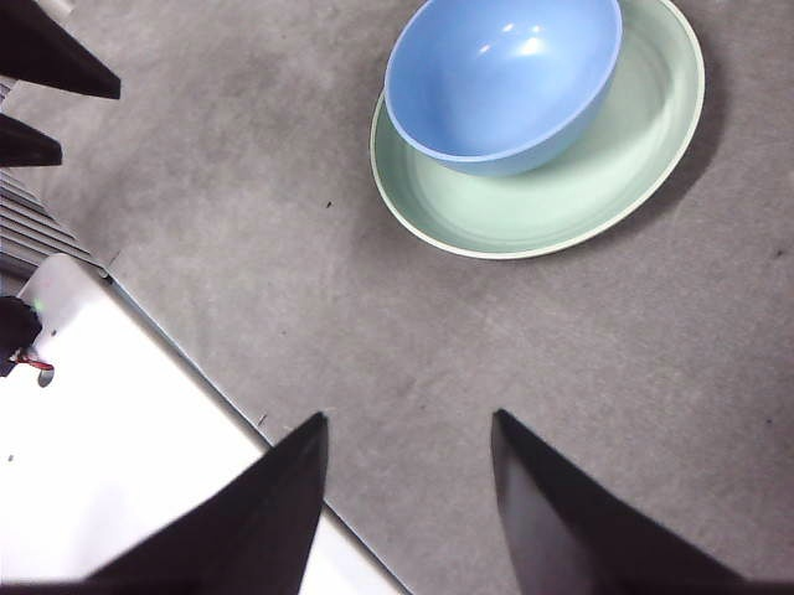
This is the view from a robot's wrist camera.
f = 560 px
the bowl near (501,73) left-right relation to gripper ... Right.
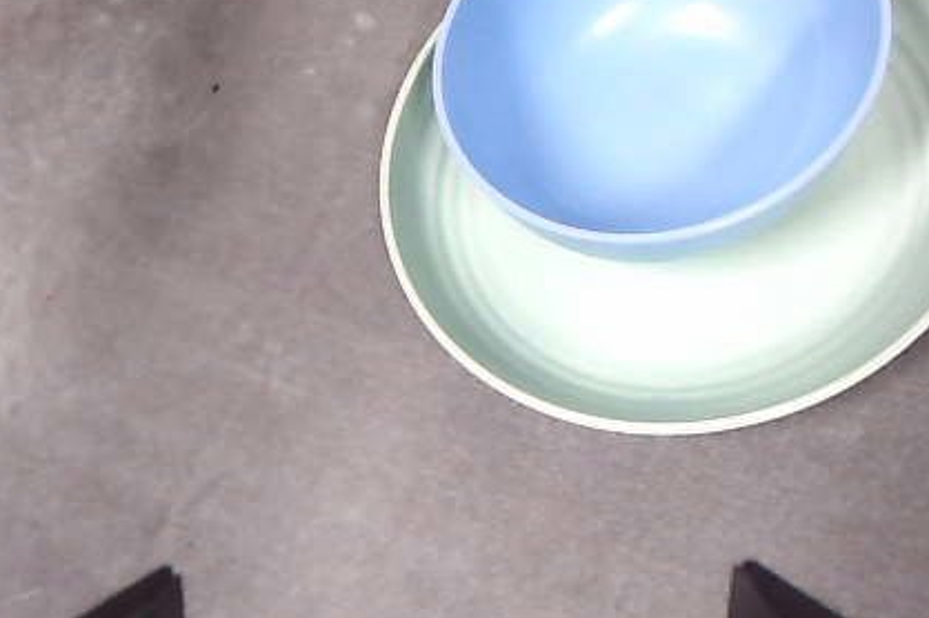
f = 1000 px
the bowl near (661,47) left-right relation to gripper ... Right.
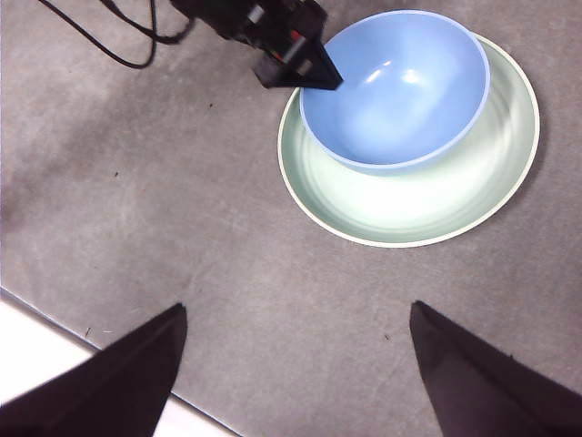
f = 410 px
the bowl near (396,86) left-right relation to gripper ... Right.
